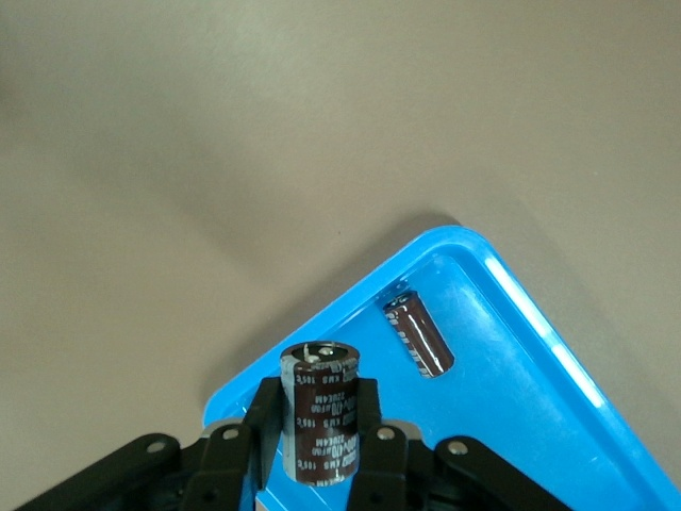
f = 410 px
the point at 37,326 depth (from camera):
13.8 inches
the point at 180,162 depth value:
12.6 inches
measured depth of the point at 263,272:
13.0 inches
